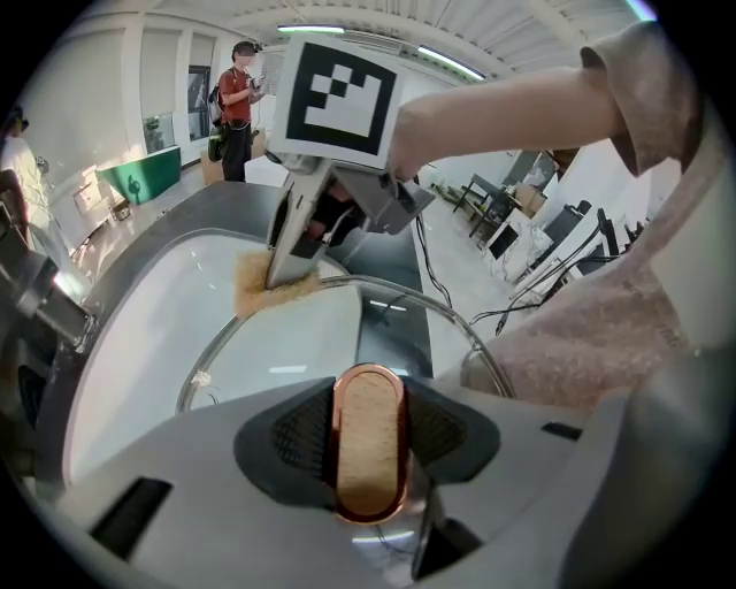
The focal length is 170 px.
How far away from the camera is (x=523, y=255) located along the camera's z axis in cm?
165.2

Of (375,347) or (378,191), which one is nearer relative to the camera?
(378,191)

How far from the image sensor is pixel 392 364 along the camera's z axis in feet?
0.528

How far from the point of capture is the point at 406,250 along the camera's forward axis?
28.5 centimetres

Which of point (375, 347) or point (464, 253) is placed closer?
point (375, 347)

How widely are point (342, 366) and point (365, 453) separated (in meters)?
0.085

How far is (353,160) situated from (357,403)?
0.128 m

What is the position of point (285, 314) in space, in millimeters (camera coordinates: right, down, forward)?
(-82, 21, 166)

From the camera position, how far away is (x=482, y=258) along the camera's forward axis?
83.52 inches

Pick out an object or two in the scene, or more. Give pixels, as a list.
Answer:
- glass pot lid (304, 345)

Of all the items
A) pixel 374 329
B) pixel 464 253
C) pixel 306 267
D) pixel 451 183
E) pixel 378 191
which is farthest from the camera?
pixel 451 183

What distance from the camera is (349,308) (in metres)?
0.189

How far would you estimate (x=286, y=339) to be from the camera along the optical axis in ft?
0.498

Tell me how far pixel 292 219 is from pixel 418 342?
16.8 centimetres

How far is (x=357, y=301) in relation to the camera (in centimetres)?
19.6

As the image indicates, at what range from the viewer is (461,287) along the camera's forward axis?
1.621 meters

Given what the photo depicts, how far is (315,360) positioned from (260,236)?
197 millimetres

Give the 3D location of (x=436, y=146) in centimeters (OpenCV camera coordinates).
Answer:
(5.4, -11.5, 10.6)
